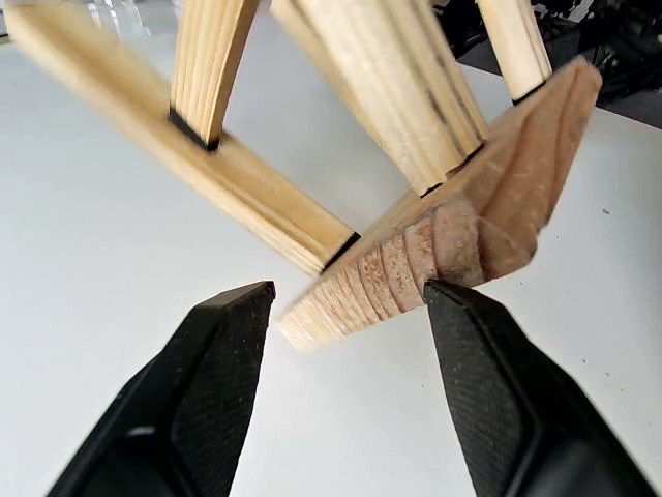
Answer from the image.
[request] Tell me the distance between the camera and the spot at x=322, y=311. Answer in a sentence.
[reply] From the look of it, the spot at x=322, y=311 is 14.7 cm from the camera.
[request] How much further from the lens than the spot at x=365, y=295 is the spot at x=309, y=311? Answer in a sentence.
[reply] Relative to the spot at x=365, y=295, the spot at x=309, y=311 is further back by 3.1 cm.
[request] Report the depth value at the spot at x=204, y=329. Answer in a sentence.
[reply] Relative to the camera, the spot at x=204, y=329 sits at a depth of 6.5 cm.
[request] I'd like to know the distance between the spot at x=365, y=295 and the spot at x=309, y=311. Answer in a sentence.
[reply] The actual distance between the spot at x=365, y=295 and the spot at x=309, y=311 is close to 4.1 cm.
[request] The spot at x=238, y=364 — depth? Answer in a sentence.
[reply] The range from the camera to the spot at x=238, y=364 is 7.5 cm.
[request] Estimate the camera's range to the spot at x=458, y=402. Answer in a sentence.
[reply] The z-distance from the camera to the spot at x=458, y=402 is 7.7 cm.
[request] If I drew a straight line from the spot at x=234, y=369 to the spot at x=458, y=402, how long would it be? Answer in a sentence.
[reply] The distance from the spot at x=234, y=369 to the spot at x=458, y=402 is 5.5 cm.
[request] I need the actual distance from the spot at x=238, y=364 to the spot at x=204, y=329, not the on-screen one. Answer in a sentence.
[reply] From the spot at x=238, y=364 to the spot at x=204, y=329 it is 1.5 cm.
